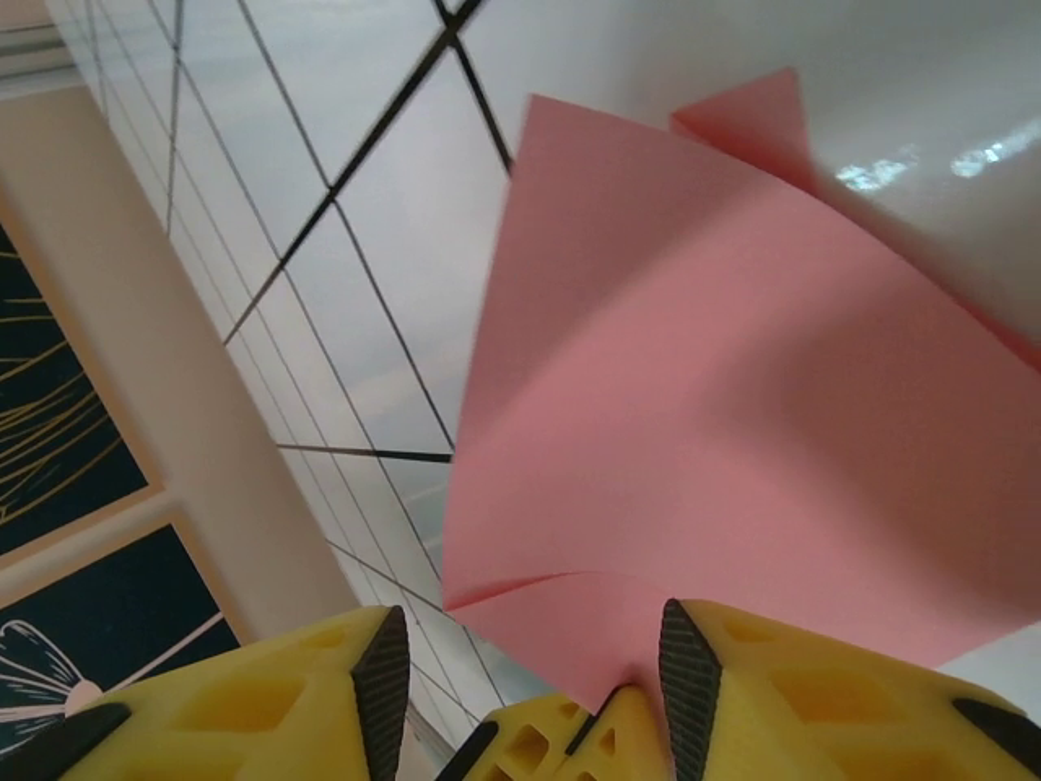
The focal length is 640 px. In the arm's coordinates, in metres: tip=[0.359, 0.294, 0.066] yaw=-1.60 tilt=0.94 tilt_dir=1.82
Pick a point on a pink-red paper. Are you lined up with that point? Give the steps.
Pink-red paper: pixel (727, 405)
Going straight down, the gripper lands at: (743, 483)
Error right in the image ~ -0.006 m
Error up in the image ~ 0.014 m
Image right, in the arm's axes = (cos(yaw), sin(yaw)) = (cos(-1.60), sin(-1.60)) = (-0.029, -1.000)
Image up, in the arm's axes = (-sin(yaw), cos(yaw)) = (1.000, -0.029)
Move = error right * image right + error up * image up = -0.006 * (-0.029, -1.000) + 0.014 * (1.000, -0.029) = (0.014, 0.006) m
Target = tip + move = (0.359, 0.294) + (0.014, 0.006) = (0.373, 0.300) m
Distance to move = sqrt(0.014**2 + 0.006**2) = 0.015 m
Lined up (within 0.02 m)? 0.015 < 0.02, so yes
